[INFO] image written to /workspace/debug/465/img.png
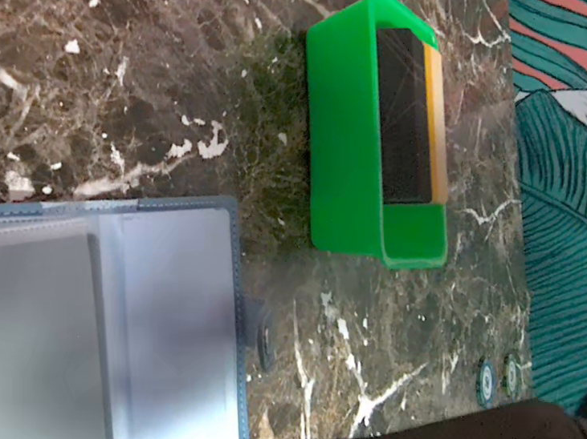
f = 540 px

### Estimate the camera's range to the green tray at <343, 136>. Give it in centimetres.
28.8 centimetres

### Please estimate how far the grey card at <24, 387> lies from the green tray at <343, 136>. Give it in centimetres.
19.5 centimetres

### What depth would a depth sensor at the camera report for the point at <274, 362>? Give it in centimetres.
26.8 centimetres

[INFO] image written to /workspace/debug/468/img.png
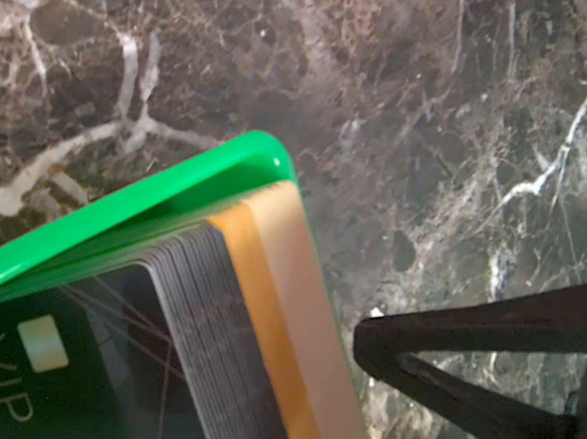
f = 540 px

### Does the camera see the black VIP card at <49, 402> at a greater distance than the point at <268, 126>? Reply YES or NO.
NO

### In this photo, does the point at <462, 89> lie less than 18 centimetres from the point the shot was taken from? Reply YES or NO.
NO

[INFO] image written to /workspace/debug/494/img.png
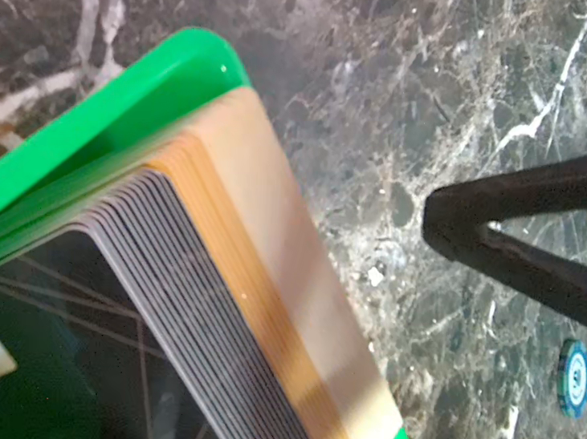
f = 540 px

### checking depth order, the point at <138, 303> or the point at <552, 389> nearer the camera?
The point at <138, 303>

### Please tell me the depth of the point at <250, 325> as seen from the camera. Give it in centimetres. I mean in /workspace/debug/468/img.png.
12.4 centimetres

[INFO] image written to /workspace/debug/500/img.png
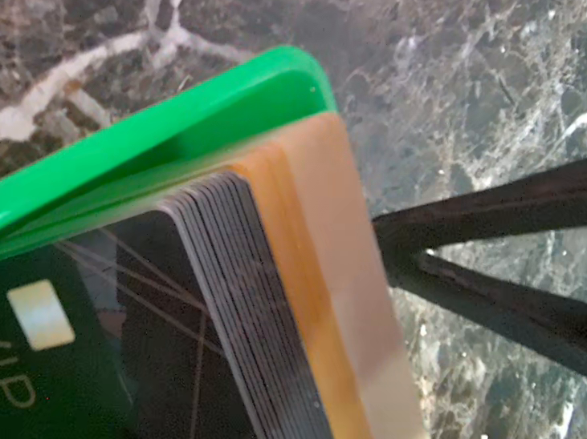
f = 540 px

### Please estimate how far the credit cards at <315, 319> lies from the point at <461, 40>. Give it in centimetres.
15.9 centimetres

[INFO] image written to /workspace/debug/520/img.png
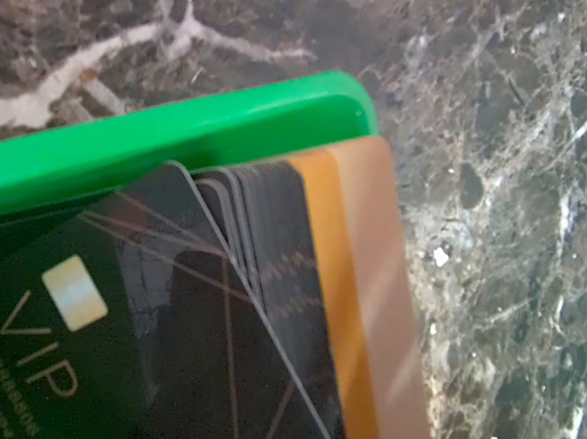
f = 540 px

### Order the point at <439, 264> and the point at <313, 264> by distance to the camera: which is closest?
The point at <313, 264>

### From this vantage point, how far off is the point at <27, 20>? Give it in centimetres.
10.2 centimetres

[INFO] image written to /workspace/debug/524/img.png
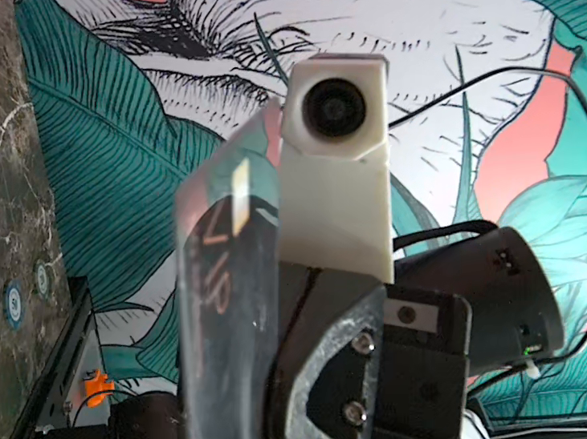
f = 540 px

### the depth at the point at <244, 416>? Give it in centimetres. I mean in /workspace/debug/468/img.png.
12.1 centimetres

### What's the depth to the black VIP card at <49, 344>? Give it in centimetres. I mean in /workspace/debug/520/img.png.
8.9 centimetres

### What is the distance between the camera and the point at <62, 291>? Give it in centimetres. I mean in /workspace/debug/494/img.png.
7.8 centimetres

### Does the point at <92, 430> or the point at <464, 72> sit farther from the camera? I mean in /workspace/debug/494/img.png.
The point at <464, 72>

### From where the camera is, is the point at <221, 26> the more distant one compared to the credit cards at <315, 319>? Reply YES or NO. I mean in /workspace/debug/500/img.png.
YES

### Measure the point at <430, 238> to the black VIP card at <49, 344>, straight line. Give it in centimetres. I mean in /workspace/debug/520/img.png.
15.3 centimetres

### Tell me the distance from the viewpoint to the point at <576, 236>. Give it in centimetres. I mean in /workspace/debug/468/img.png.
38.8 centimetres

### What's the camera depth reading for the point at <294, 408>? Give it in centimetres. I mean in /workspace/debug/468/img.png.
13.4 centimetres

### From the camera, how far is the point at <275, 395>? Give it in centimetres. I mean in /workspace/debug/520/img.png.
9.2 centimetres

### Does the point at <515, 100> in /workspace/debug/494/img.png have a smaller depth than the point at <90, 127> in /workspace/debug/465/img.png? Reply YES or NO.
NO

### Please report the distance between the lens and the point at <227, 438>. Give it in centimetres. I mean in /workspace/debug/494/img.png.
9.3 centimetres

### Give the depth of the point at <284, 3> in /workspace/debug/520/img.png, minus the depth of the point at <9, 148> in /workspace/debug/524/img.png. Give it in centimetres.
-30.1 centimetres

